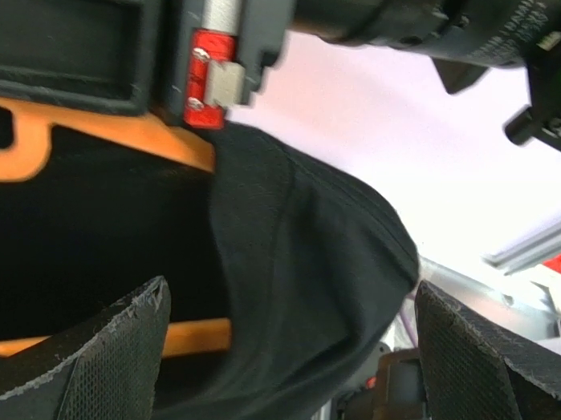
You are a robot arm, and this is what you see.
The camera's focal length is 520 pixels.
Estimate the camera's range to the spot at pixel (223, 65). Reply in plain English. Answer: It's 10.7 cm away.
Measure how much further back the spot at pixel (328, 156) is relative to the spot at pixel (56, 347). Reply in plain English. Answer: The spot at pixel (328, 156) sits 59.0 cm further back.
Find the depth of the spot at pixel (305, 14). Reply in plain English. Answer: I'd estimate 12.9 cm.
